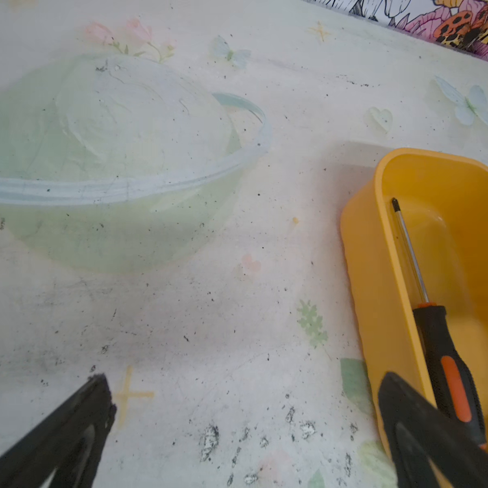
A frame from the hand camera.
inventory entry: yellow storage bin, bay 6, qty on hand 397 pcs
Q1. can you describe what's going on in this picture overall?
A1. a worn, scuffed white surface with faded prints like a ringed planet, butterflies and little plants fills most of the view. on the right there's a yellow container with a black and orange screwdriver in it, and a bit of something colorfully patterned pokes in at the top right corner. two dark gripper fingers show at the bottom edges.

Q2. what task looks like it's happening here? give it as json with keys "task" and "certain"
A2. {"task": "possibly picking up the screwdriver or putting it in the yellow container", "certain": false}

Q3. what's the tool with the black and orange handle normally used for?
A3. turning screws

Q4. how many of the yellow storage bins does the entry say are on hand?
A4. the entry says 397 pcs are on hand.

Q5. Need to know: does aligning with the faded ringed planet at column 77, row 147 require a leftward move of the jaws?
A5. Yes

